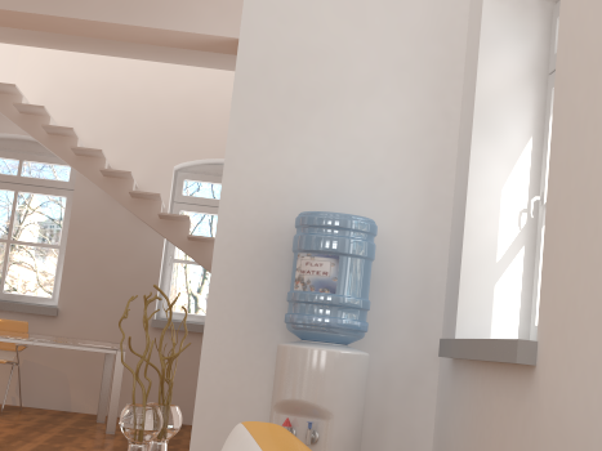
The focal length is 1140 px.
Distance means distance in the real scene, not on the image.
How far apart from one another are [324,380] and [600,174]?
6.33ft

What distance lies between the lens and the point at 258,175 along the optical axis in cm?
549

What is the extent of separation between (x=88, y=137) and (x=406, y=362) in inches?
280

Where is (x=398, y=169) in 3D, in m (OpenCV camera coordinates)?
(0.47, -0.27, 5.54)

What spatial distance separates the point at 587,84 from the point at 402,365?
2193mm

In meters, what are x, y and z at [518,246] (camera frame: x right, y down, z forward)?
(0.99, 0.09, 5.24)

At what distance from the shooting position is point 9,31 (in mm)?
10168

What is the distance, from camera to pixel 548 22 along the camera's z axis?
535 centimetres

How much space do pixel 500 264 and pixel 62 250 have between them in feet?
25.0

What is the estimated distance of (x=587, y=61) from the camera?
363 centimetres

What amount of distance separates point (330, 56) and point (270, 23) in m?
0.34

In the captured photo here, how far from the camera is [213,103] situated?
12.0 metres

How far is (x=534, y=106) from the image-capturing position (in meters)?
5.31

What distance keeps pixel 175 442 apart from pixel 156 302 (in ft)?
7.88

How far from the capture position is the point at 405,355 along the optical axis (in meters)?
5.46

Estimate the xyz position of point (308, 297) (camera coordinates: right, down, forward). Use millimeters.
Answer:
(33, 310, 5037)

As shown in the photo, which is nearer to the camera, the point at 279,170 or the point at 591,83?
the point at 591,83

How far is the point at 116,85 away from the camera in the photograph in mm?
11918

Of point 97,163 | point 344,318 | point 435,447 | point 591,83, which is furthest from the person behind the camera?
point 97,163

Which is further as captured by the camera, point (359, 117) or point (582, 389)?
point (359, 117)

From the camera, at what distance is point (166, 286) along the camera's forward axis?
12089mm

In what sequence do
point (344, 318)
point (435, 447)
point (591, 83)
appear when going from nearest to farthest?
point (591, 83)
point (344, 318)
point (435, 447)

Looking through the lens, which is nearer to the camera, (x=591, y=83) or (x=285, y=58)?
(x=591, y=83)
